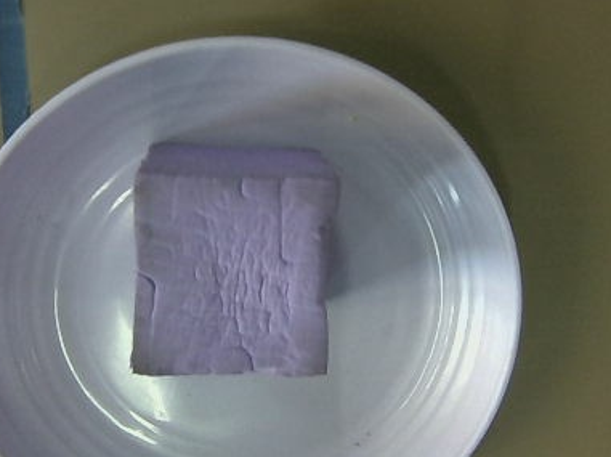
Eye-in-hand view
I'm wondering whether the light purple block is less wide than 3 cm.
No.

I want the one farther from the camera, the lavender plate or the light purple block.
The lavender plate.

